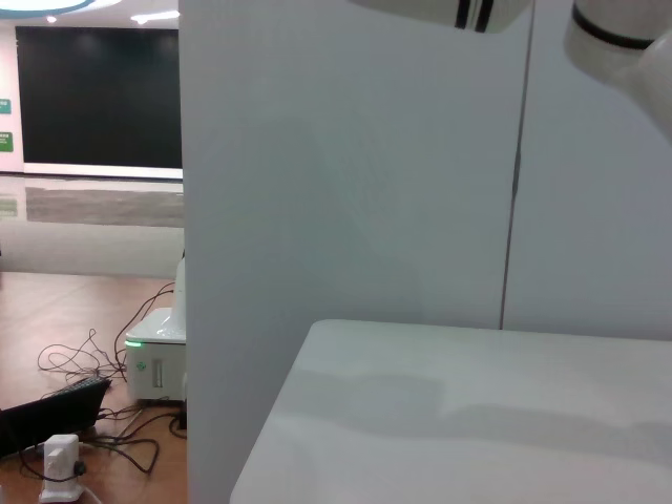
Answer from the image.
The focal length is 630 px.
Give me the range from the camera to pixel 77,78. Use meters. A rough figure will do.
Roughly 4.47 m from the viewpoint.
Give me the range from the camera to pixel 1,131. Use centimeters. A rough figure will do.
Pixel 1,131 sits about 460 cm away.
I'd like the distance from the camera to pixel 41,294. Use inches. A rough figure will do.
112 in from the camera.
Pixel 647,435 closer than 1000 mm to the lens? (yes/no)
Yes
